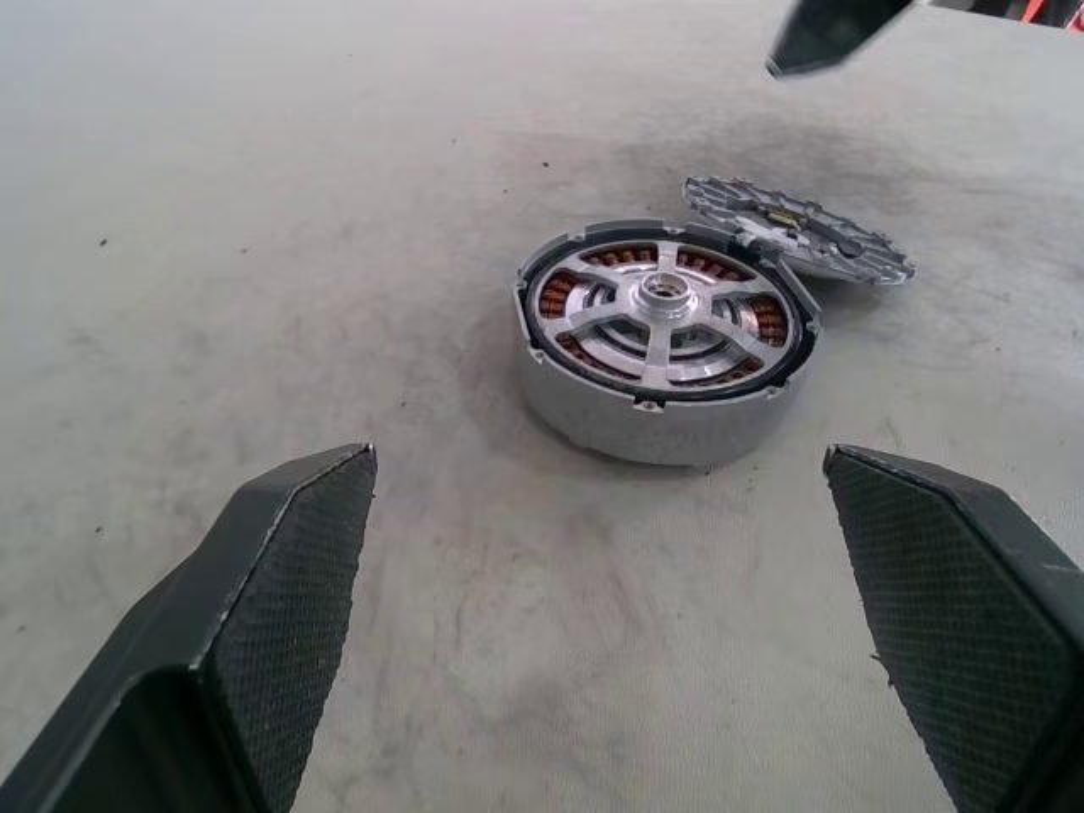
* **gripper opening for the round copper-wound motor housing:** 9 cm
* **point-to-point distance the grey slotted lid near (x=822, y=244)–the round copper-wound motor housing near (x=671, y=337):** 9 cm
